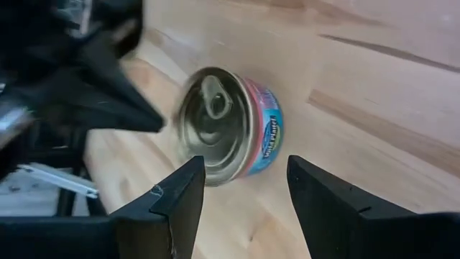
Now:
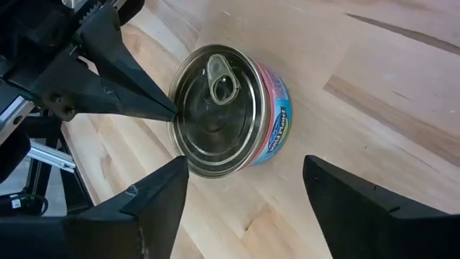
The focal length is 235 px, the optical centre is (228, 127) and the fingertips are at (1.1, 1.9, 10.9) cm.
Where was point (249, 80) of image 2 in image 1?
[239, 95]
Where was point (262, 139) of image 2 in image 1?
[254, 145]
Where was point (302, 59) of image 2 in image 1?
[285, 75]
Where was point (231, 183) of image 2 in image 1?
[233, 193]
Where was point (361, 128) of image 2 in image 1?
[342, 134]
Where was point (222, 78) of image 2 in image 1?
[216, 95]
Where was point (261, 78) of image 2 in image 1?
[249, 91]
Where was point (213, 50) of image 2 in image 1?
[207, 73]
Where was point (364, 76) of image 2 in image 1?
[339, 87]
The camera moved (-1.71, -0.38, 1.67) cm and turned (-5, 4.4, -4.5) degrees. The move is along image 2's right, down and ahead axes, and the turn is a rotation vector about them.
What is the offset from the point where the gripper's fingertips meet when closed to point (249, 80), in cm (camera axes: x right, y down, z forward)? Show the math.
Same point in image 1: (239, 95)
Lens distortion: small
Corrected for the turn = (239, 95) rotated by (5, -4.4, 4.5) degrees = (224, 74)
Disparity in x = 224 - 249 = -25 px
Pixels from centre = 224 - 228 = -4 px
Depth = (focal length * move right - pixels from centre * move ahead) / disparity = (235 * (-1.71) - (-4) * 1.67) / (-25) = (-401.85 - (-6.68)) / (-25) = -395.17 / (-25) = 15.8 cm
Right of the camera = (x - centre x) * depth / focal length = (249 - 228) * 15.8 / 235 = 1.4 cm
Down from the camera = (y - centre y) * depth / focal length = (80 - 127) * 15.8 / 235 = -3.2 cm
From the fingertips = (right, down, depth) - fingertips = (1.4, -3.2, 15.8) - (1.1, 1.9, 10.9) = (0.3, -5.1, 4.9) cm
Is that point where the fingertips would close? no
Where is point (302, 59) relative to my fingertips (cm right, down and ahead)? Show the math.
Same point in image 1: (285, 75)
Lens distortion: small
Corrected for the turn = (285, 75) rotated by (5, -4.4, 4.5) degrees = (272, 58)
Disparity in x = 272 - 302 = -30 px
Pixels from centre = 272 - 228 = 44 px
Depth = (focal length * move right - pixels from centre * move ahead) / disparity = (235 * (-1.71) - 44 * 1.67) / (-30) = (-401.85 - 73.48) / (-30) = -475.33 / (-30) = 15.8 cm
Right of the camera = (x - centre x) * depth / focal length = (302 - 228) * 15.8 / 235 = 5.0 cm
Down from the camera = (y - centre y) * depth / focal length = (59 - 127) * 15.8 / 235 = -4.6 cm
From the fingertips = (right, down, depth) - fingertips = (5.0, -4.6, 15.8) - (1.1, 1.9, 10.9) = (3.9, -6.5, 4.9) cm
Is that point where the fingertips would close? no
